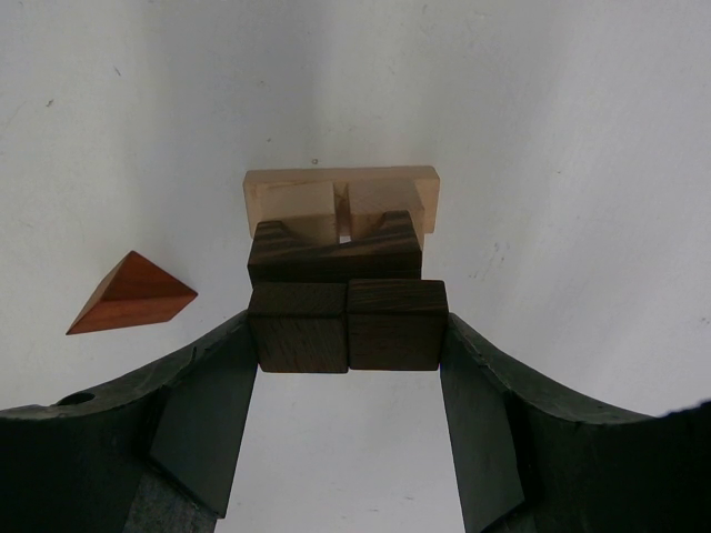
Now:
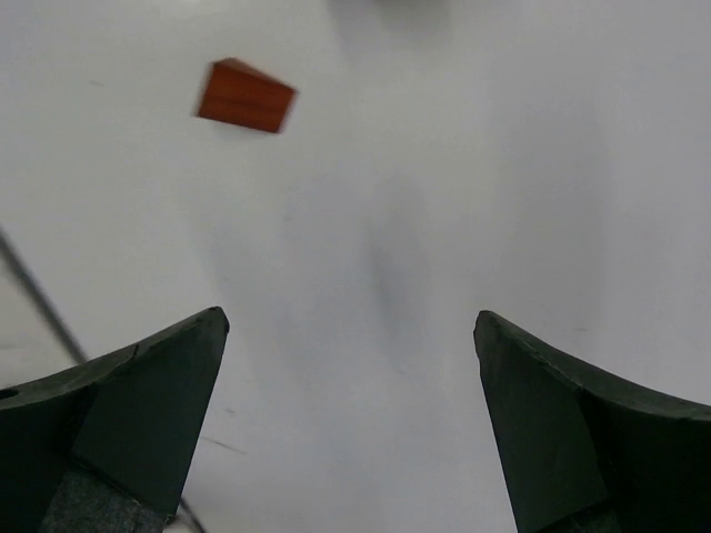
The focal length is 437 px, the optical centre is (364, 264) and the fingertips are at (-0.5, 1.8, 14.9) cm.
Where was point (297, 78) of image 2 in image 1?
[197, 281]
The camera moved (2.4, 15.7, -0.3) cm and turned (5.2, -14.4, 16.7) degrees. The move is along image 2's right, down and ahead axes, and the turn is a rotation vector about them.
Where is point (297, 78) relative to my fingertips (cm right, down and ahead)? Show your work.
In image 1: (197, 281)
Lens distortion: small
With the camera's turn undone = (197, 281) rotated by (-5.2, 14.4, -16.7) degrees = (328, 348)
Disparity in y = 348 − 78 = 270 px
Pixels from centre = 348 − 264 = 84 px
Depth = (focal length × move down − pixels from centre × move ahead) ÷ disparity = (437 × 15.7 − 84 × (-0.3)) ÷ 270 = (6860.9 − (-25.2)) ÷ 270 = 6886.1 ÷ 270 = 25.5 cm
Right of the camera = (x − centre x) × depth ÷ focal length = (297 − 364) × 25.5 ÷ 437 = -3.9 cm
Down from the camera = (y − centre y) × depth ÷ focal length = (78 − 264) × 25.5 ÷ 437 = -10.9 cm
Offset = (right, down, depth) − fingertips = (-3.9, -10.9, 25.5) − (-0.5, 1.8, 14.9) = (-3.4, -12.7, 10.6) cm
Between the fingers? no
